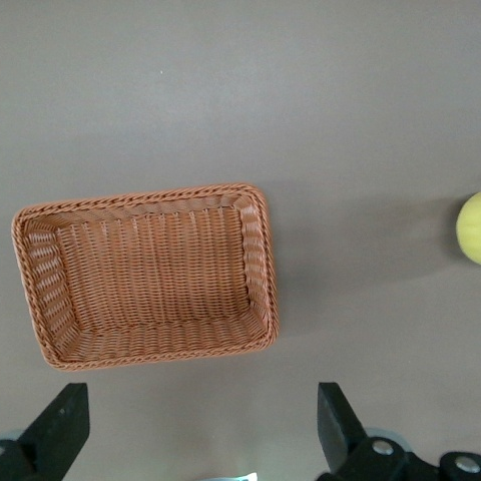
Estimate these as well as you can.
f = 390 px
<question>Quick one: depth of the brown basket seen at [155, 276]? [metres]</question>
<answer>0.589</answer>
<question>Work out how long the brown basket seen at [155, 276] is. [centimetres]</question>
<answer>34.3</answer>
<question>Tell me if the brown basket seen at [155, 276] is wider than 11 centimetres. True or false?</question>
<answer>True.</answer>
